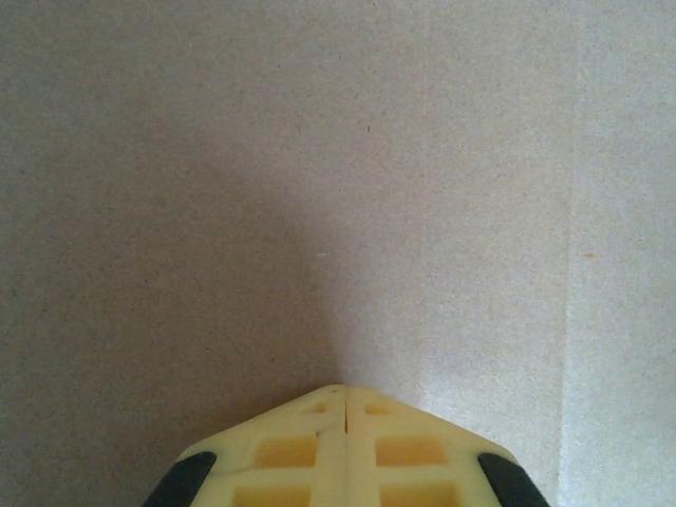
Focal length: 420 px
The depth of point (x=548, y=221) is 11.9 centimetres.
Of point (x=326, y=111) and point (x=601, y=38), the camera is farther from point (x=601, y=38).
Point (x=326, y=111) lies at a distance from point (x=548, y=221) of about 7.2 centimetres.
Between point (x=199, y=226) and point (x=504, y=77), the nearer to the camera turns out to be point (x=199, y=226).
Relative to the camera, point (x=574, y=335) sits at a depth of 12.7 centimetres.
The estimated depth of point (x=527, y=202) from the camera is 11.5 centimetres.
